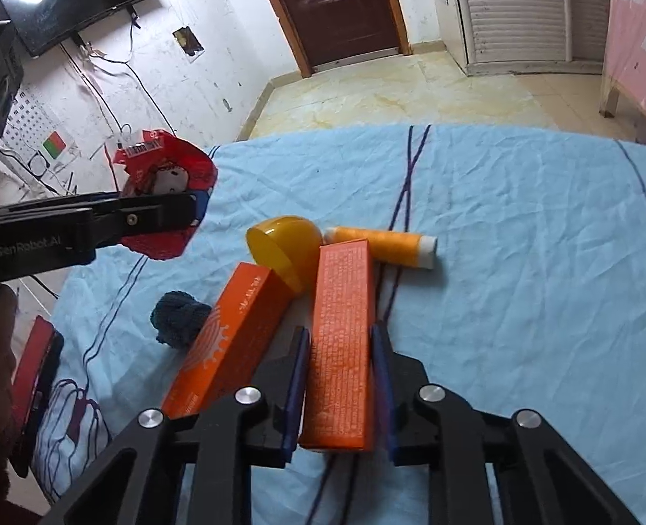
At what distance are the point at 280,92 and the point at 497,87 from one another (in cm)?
162.6

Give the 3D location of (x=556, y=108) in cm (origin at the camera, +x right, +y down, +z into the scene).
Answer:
(123.8, -82.1, 122.5)

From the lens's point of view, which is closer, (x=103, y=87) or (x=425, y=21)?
(x=103, y=87)

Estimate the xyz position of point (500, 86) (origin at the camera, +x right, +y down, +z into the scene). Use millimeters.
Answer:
(1038, -1040, 1468)

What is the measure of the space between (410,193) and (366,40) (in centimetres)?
252.6

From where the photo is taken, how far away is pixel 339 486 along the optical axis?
0.108 meters

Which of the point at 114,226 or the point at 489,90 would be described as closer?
the point at 114,226

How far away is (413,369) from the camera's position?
0.090 m

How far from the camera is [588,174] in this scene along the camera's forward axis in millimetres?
146

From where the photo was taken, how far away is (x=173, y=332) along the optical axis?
6.19 inches

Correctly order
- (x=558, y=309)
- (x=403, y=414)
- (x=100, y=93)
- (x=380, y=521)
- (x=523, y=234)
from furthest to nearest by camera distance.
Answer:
(x=100, y=93), (x=523, y=234), (x=558, y=309), (x=380, y=521), (x=403, y=414)

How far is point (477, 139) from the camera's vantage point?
19.4 cm

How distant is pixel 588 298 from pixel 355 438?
124 millimetres

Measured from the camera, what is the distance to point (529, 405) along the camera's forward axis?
0.101 m

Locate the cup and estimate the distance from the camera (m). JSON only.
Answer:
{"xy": [285, 250], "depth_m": 0.151}

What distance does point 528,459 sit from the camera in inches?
1.92

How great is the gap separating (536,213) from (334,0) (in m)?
2.515

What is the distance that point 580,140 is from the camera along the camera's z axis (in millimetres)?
161
